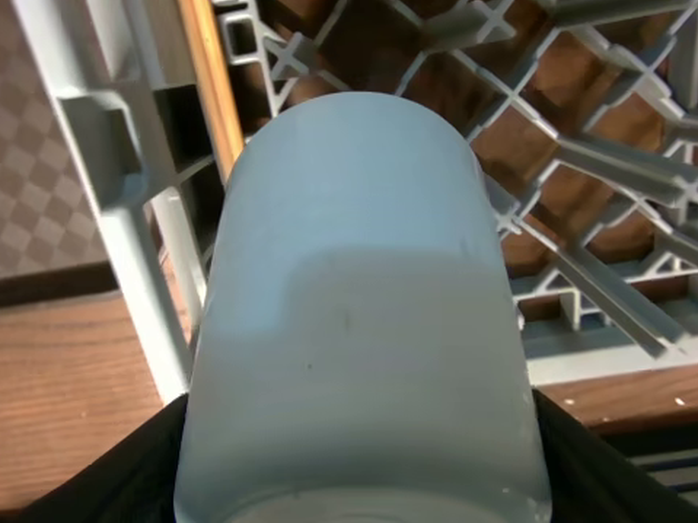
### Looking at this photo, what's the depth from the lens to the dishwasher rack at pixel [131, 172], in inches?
5.5 inches

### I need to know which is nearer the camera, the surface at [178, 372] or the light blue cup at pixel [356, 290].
the light blue cup at pixel [356, 290]

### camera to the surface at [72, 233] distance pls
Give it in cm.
23.1 centimeters

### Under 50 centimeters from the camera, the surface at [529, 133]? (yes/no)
yes

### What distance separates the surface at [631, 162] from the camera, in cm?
15.5 centimeters

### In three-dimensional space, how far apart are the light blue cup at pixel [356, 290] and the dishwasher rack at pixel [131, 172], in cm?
9.8 centimeters

